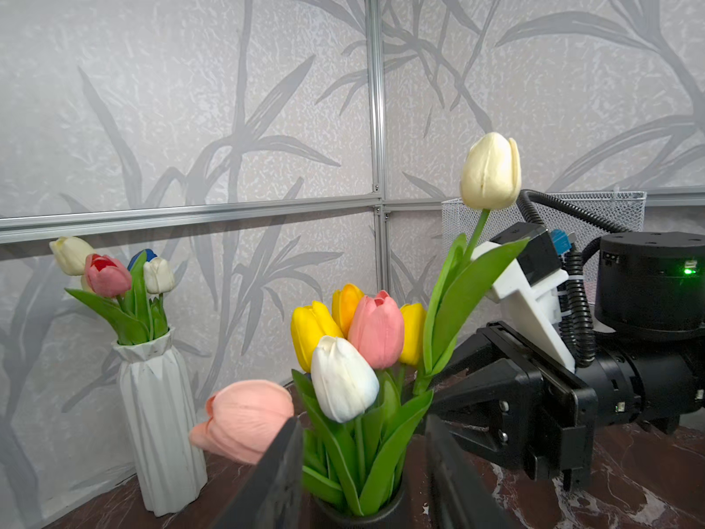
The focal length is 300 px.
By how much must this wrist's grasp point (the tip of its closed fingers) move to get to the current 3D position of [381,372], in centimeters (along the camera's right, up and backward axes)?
(1.6, -1.4, -9.3)

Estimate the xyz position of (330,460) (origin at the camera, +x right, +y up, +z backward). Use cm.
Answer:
(-1.3, -11.3, -18.4)

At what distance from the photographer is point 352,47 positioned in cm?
80.1

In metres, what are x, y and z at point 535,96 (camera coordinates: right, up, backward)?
(0.385, 0.330, -0.608)

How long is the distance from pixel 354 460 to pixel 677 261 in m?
0.23

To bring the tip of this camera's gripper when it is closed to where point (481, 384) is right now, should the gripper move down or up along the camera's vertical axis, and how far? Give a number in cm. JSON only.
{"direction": "down", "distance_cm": 2.1}

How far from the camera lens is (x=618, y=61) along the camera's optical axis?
0.51 meters

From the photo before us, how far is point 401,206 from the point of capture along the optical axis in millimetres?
857

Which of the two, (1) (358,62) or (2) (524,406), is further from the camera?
(1) (358,62)

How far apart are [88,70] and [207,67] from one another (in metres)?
0.18

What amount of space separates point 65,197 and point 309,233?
0.44 metres

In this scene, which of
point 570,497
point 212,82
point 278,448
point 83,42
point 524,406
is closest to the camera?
point 278,448

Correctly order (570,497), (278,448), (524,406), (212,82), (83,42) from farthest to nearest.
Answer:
(212,82) > (83,42) > (570,497) > (524,406) > (278,448)

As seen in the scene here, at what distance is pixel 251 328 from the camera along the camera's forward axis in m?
0.68

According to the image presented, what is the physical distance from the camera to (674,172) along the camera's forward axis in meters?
0.49

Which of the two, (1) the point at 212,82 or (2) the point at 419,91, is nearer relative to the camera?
(1) the point at 212,82

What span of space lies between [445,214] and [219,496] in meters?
0.64

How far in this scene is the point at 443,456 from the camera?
73 mm

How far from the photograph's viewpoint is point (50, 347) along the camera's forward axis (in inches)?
17.81

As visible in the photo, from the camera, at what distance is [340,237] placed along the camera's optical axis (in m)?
0.84

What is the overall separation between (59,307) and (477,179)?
59.3 centimetres

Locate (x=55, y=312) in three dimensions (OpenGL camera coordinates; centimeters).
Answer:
(-43.7, -6.6, -45.3)

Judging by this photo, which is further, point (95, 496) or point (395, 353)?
point (95, 496)

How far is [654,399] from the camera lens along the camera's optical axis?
0.19 meters

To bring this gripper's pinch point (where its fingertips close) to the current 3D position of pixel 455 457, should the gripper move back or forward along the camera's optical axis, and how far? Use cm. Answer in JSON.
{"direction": "back", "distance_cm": 2.1}

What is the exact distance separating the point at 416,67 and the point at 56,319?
2.921ft

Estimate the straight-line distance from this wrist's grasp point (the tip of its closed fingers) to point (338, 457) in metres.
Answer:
0.10
